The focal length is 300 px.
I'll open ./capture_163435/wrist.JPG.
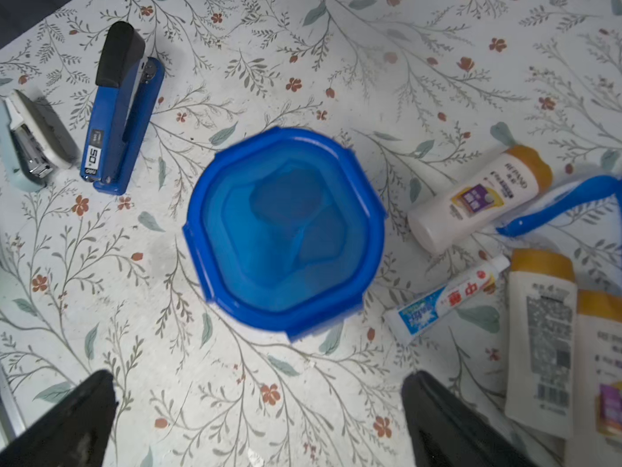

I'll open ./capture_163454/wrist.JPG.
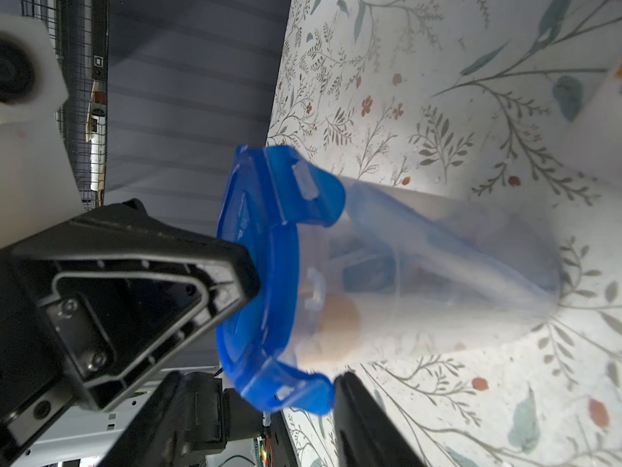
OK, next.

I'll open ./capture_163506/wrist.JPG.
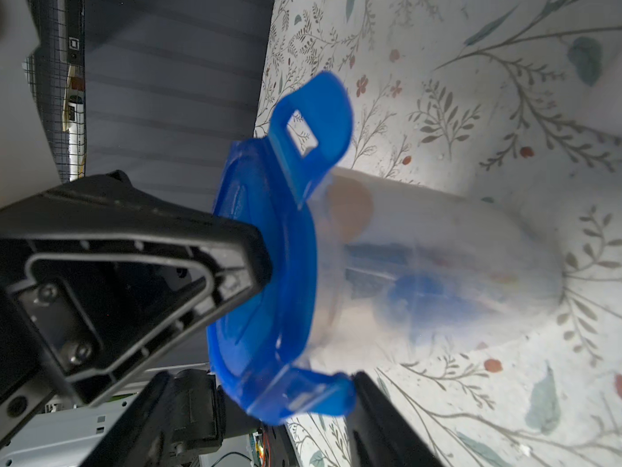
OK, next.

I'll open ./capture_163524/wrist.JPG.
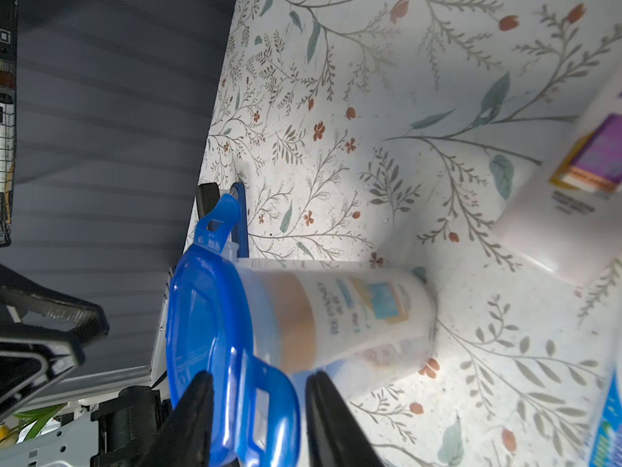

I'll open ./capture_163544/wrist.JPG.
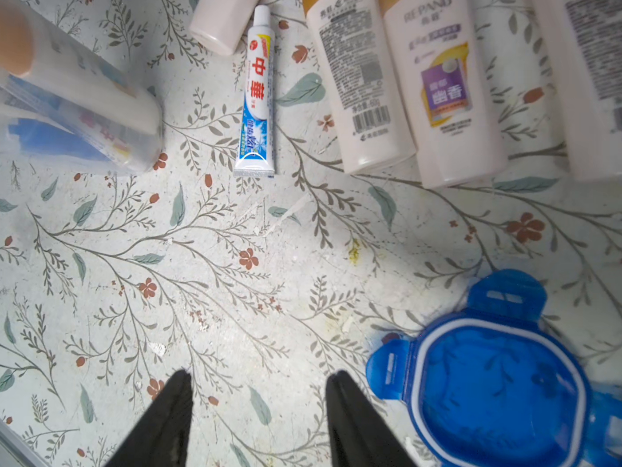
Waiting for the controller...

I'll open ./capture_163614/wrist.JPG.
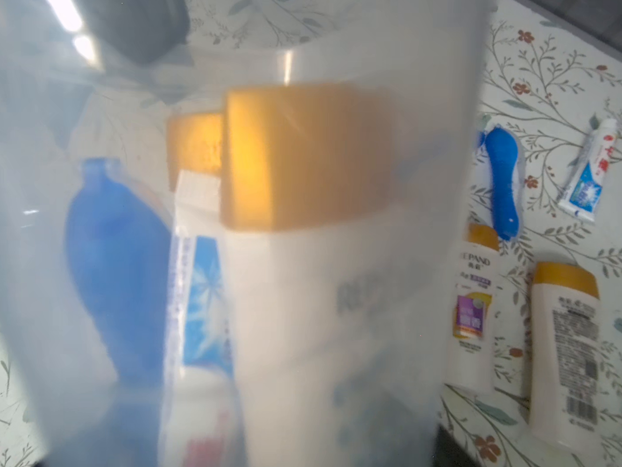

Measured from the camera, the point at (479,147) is 322 millimeters away.
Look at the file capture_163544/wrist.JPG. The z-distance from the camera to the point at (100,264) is 229 millimeters.
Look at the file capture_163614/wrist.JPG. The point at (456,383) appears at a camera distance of 235 millimeters.
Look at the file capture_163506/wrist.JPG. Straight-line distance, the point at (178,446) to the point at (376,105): 402 millimeters.
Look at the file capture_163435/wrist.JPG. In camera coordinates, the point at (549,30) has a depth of 345 millimeters.
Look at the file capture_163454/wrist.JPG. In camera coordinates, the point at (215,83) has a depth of 531 millimeters.
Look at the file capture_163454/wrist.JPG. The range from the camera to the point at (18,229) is 99 millimeters.
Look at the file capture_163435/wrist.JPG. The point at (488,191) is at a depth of 272 millimeters.
